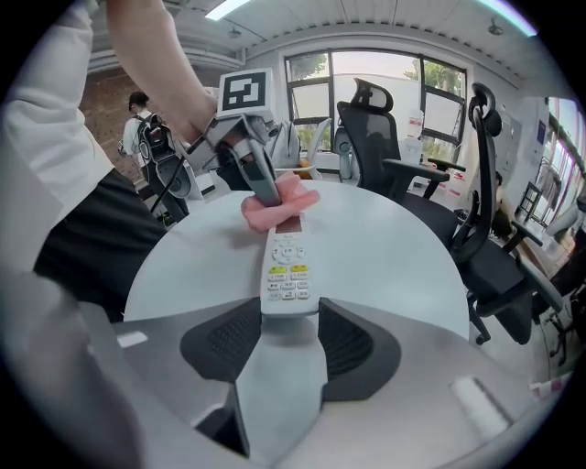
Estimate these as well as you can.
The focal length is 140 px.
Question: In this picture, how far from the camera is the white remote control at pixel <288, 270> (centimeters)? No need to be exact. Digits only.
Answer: 13

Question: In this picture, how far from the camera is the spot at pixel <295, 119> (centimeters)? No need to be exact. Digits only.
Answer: 278

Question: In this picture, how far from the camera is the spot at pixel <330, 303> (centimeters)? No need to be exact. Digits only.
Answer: 10

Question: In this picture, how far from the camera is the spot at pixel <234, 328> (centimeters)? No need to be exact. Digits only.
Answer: 8

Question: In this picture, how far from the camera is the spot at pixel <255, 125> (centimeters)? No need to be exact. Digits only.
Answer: 14

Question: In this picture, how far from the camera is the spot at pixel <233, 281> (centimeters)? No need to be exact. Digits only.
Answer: 15

